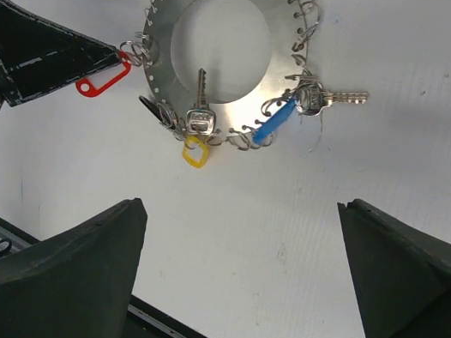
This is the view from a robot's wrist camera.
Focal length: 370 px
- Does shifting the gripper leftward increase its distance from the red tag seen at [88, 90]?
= no
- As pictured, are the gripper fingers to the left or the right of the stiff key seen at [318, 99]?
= left
